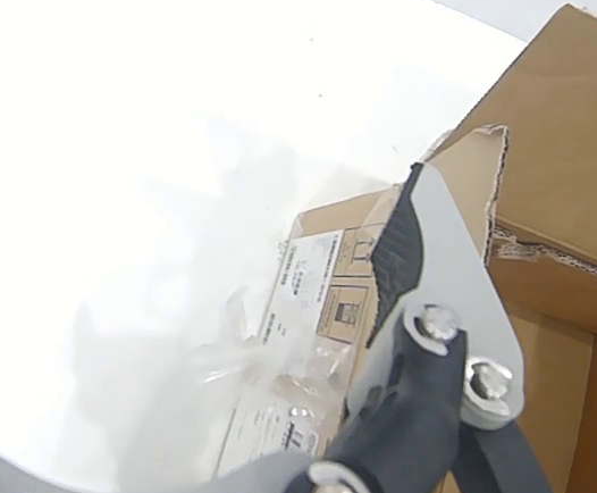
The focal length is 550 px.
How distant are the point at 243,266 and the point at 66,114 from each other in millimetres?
194

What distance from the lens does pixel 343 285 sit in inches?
14.71

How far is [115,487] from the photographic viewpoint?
419mm

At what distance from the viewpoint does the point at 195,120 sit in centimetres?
45.6

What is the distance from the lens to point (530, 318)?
22.09 inches

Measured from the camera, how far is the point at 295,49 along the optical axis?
496mm

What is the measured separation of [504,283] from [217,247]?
0.219 meters

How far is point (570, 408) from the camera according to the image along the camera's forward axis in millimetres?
570

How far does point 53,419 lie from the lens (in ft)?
1.318

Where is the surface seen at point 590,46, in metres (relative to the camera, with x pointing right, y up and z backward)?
(0.132, 0.091, -0.274)

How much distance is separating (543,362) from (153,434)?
0.345 meters

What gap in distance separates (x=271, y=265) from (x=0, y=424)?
0.246 m

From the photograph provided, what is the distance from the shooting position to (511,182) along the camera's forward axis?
1.106 ft

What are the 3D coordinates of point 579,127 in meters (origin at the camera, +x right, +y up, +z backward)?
(0.138, 0.061, -0.309)

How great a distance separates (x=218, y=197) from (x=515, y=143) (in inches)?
8.96

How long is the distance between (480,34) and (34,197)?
455mm

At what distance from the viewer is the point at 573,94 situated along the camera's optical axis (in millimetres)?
294

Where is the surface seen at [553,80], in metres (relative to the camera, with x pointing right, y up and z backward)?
(0.120, 0.080, -0.287)
